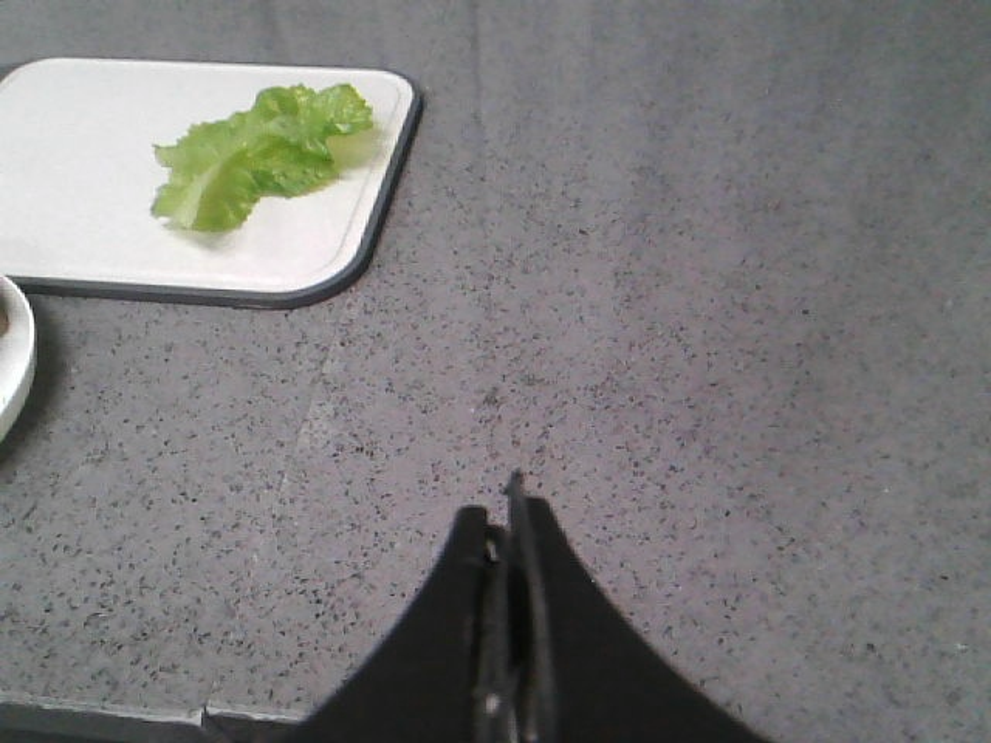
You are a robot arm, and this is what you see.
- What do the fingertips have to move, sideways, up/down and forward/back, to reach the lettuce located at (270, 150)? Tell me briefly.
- Move 13.8 cm to the left, 2.4 cm up and 37.3 cm forward.
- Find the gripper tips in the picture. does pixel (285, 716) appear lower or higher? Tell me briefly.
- Pixel (285, 716) is lower in the picture.
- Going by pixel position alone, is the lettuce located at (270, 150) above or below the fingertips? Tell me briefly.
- In the image, the lettuce located at (270, 150) is above the fingertips.
